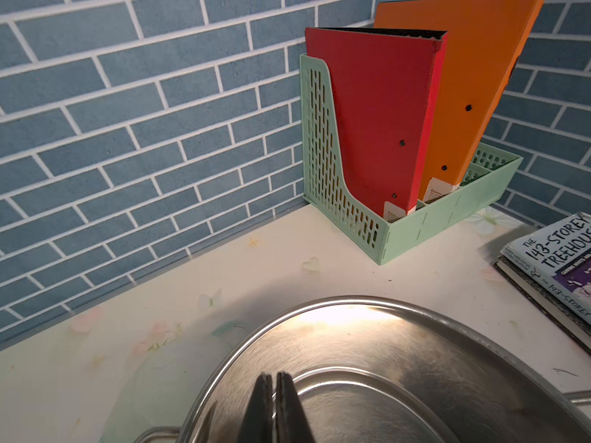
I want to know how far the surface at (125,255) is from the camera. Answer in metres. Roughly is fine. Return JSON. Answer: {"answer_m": 0.45}
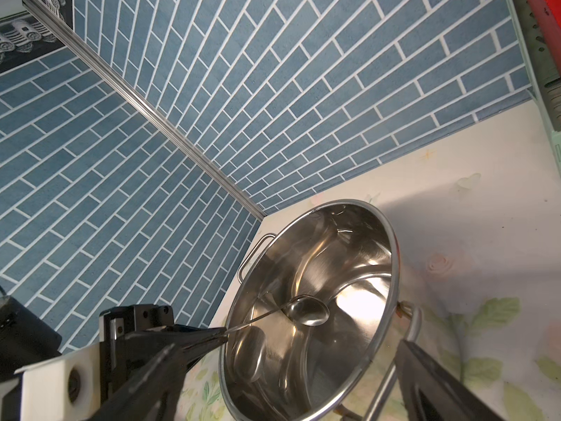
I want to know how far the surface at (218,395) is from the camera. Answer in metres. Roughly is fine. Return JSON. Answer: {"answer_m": 0.54}
